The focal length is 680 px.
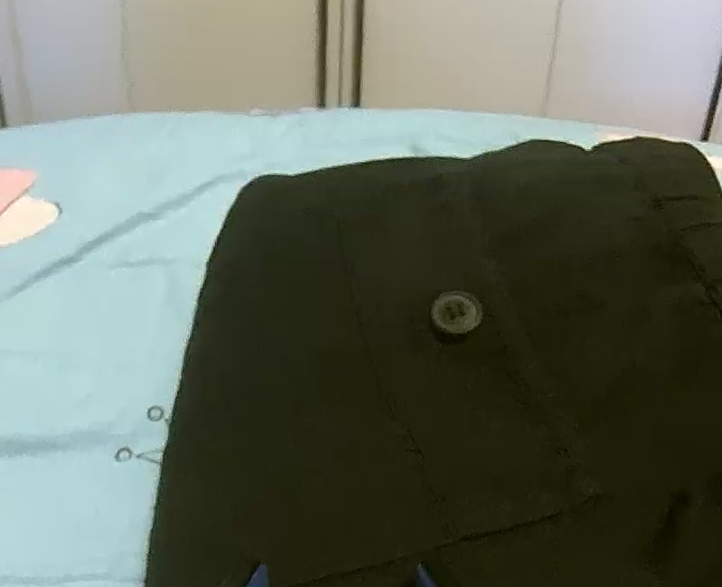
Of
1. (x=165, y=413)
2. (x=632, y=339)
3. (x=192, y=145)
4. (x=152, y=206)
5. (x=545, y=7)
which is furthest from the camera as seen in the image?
(x=545, y=7)

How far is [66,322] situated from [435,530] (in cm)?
22.1

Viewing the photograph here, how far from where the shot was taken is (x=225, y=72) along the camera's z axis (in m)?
1.225

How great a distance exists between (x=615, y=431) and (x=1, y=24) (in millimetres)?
1329

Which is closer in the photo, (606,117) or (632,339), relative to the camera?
(632,339)

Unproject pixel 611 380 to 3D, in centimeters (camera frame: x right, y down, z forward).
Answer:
(8.1, 2.6, 20.8)

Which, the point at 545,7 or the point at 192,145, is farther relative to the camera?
the point at 545,7

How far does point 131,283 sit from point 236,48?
98.2 cm

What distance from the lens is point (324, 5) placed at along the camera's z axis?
1.160 meters

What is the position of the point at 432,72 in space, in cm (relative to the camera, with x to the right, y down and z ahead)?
(13.7, -42.4, 124.2)

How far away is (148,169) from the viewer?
44.7cm

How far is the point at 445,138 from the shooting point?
0.518m

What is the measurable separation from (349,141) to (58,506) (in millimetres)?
350

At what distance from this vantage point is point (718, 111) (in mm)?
1265

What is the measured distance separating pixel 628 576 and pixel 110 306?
0.263 metres

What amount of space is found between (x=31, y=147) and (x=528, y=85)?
1.003 m

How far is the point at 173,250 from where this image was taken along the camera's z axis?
357 mm

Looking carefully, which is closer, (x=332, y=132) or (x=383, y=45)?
(x=332, y=132)

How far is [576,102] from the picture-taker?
1.274 m

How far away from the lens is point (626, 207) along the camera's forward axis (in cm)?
28.7

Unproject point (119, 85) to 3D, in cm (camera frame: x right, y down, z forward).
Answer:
(-45.7, -41.9, 121.8)

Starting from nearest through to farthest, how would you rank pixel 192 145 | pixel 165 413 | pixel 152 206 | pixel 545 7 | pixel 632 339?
pixel 632 339
pixel 165 413
pixel 152 206
pixel 192 145
pixel 545 7

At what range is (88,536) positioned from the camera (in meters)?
0.214
